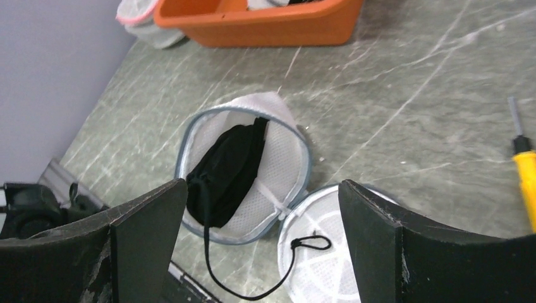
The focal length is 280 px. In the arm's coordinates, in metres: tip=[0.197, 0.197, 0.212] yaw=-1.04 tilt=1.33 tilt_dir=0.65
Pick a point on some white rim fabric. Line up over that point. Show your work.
White rim fabric: at (320, 281)
Going straight down, the gripper lands at: (348, 233)
Offset right in the image ≈ -0.033 m
Offset up in the image ≈ -0.050 m
Image right, in the arm's axes = (cos(yaw), sin(yaw)) = (cos(-1.04), sin(-1.04)) = (0.506, -0.862)
Image up, in the arm's axes = (-sin(yaw), cos(yaw)) = (0.862, 0.506)
Move = offset right × image right + offset up × image up = -0.033 × (0.506, -0.862) + (-0.050) × (0.862, 0.506) = (-0.060, 0.003) m
Target = tip + move = (0.197, 0.197) + (-0.060, 0.003) = (0.137, 0.200) m
Distance to move = √((-0.060)² + 0.003²) = 0.060 m
Lined up before moving (within 0.02 m)? 0.060 ≥ 0.02, so no
